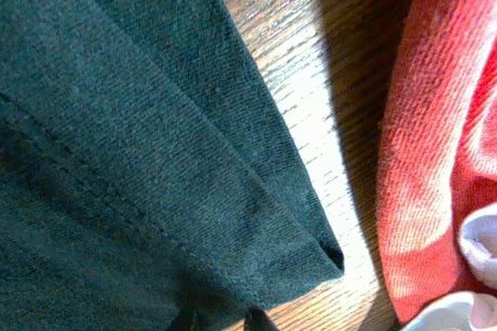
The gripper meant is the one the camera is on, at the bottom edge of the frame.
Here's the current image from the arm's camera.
How far up or down in the gripper frame must the TCP shift to be aligned with the red cloth located at [479, 138]? -> Shift 5.2 cm up to line up.
Report the depth value at the red cloth located at [479, 138]. -> Roughly 7.3 cm.
What lateral offset separates the red cloth located at [479, 138] from the gripper's fingertips? -> Something like 5.3 cm to the right.
